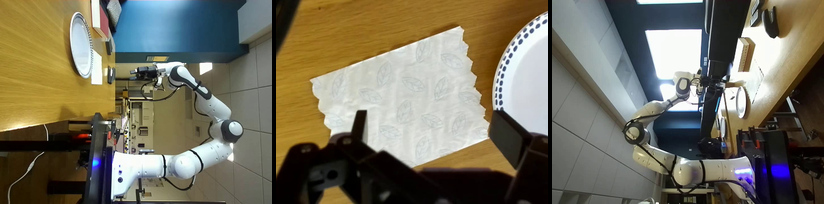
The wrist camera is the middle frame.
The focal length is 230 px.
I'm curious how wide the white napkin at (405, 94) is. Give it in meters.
0.244

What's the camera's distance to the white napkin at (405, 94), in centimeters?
36.0

